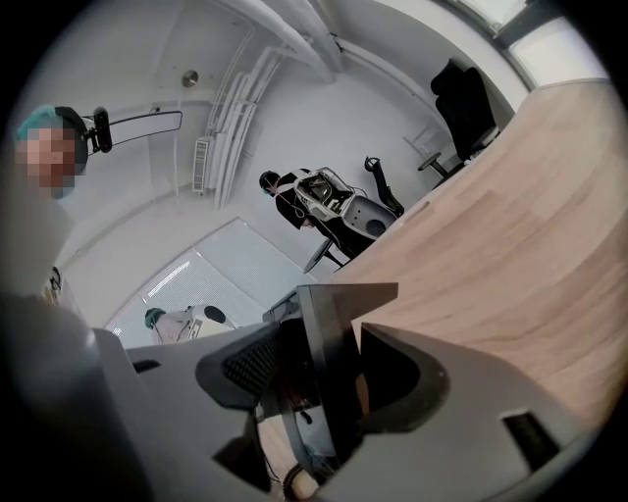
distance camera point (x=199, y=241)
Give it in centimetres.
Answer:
203.0
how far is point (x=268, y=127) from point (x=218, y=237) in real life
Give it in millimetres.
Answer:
1950
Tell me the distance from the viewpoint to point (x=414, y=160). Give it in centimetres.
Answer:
144.9
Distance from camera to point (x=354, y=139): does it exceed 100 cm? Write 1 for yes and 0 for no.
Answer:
1
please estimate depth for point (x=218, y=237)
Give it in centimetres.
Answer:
225.2
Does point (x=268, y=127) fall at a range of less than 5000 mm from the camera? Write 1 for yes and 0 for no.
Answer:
1
